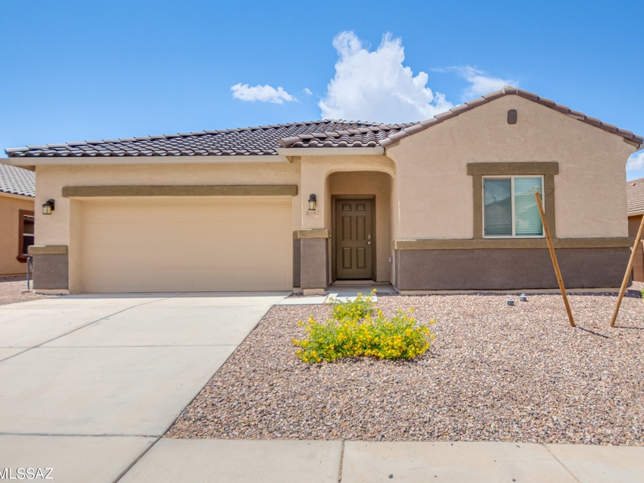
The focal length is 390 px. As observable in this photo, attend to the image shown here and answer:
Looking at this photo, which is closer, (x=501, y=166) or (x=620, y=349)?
(x=620, y=349)

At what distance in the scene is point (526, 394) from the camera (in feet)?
11.1

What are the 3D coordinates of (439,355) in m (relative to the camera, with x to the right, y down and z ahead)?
(1.29, 1.25, 4.20)

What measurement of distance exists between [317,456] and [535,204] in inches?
284

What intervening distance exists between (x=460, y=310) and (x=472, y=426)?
321cm

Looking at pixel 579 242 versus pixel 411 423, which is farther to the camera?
pixel 579 242

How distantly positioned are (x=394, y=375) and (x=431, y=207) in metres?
5.00

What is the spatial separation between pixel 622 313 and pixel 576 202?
306cm

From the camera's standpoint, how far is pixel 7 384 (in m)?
4.00

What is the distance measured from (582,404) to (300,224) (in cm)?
641

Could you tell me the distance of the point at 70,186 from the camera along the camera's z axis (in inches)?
370

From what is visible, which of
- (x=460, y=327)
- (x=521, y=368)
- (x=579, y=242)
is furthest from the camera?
(x=579, y=242)

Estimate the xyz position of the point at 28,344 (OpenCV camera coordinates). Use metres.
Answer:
(-3.81, 1.34, 5.19)

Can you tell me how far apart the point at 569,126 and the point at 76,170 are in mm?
11177

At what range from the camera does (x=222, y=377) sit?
4.00m

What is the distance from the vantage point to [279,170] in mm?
9139

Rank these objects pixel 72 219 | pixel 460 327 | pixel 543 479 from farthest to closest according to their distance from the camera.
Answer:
pixel 72 219, pixel 460 327, pixel 543 479

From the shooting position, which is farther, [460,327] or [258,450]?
[460,327]

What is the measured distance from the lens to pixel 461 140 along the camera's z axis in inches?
316

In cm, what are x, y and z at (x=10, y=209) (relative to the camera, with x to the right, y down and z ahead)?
(-1144, -118, 1470)

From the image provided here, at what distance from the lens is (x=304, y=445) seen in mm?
2874

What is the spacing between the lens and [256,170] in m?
9.17

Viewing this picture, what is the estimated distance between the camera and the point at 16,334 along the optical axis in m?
5.70
